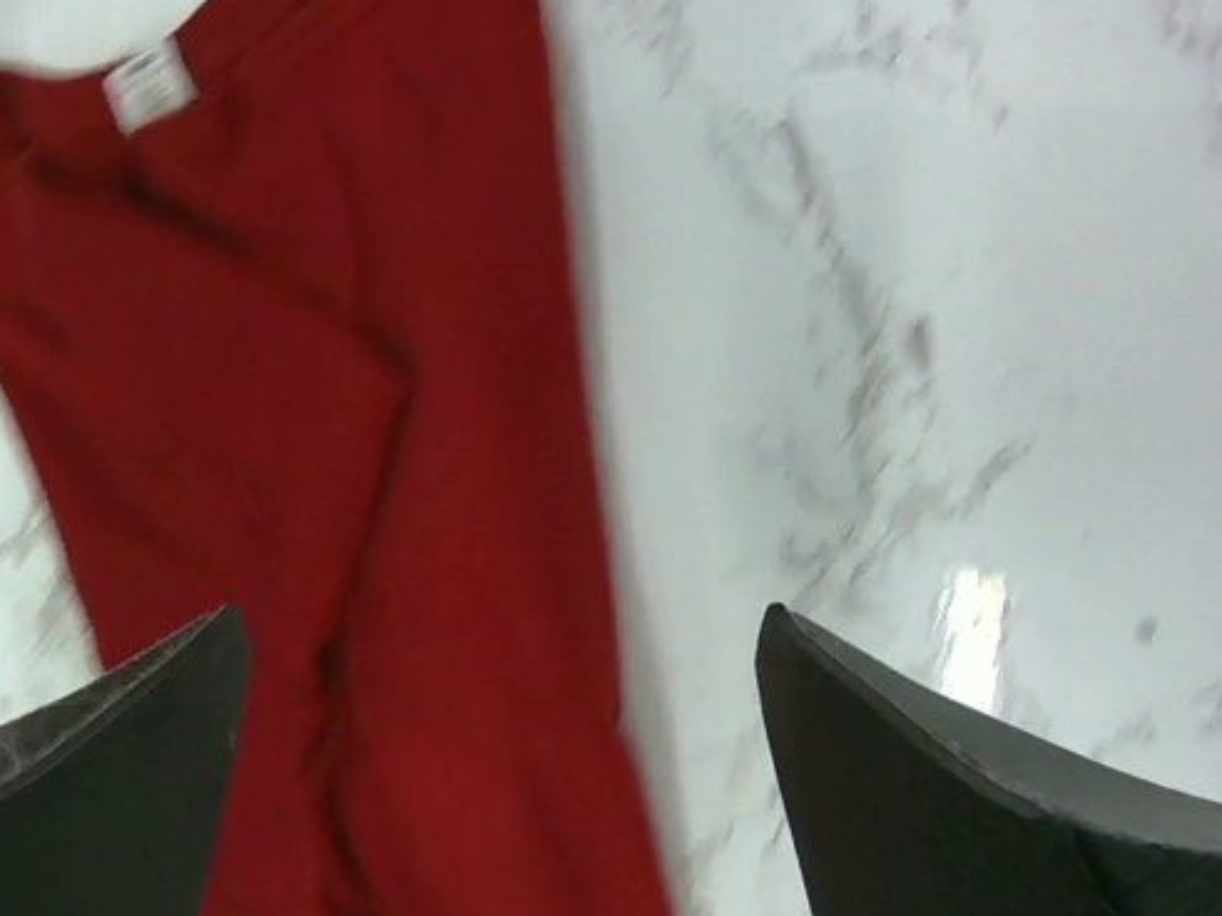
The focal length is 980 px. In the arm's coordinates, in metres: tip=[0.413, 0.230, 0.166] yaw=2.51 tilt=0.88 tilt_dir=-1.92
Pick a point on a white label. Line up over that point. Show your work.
White label: at (148, 88)
Where the gripper would land: (665, 552)
Gap right in the picture ≈ -0.176 m
Gap up in the picture ≈ 0.159 m
Picture right, in the arm's axes = (cos(yaw), sin(yaw)) = (cos(2.51), sin(2.51)) = (-0.807, 0.590)
Picture up, in the arm's axes = (-sin(yaw), cos(yaw)) = (-0.590, -0.807)
Move = gap right * picture right + gap up * picture up = -0.176 * (-0.807, 0.590) + 0.159 * (-0.590, -0.807) = (0.048, -0.232) m
New position = tip + move = (0.413, 0.230) + (0.048, -0.232) = (0.461, -0.002) m
Length of the move = sqrt(0.048^2 + (-0.232)^2) = 0.237 m
Lined up before the move (within 0.02 m)? 0.237 >= 0.02, so no
